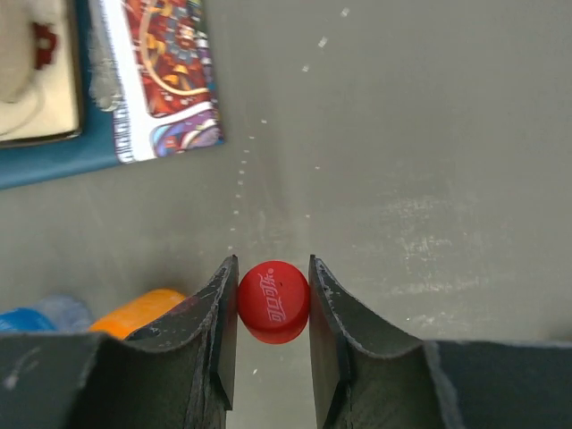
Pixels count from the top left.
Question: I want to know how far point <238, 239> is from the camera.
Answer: Approximately 291 mm.

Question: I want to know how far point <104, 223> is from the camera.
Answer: Approximately 308 mm.

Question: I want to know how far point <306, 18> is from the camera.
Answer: Approximately 270 mm.

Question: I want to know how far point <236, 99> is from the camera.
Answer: Approximately 282 mm.

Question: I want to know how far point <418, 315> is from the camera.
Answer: Approximately 276 mm.

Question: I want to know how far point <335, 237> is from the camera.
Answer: Approximately 280 mm.

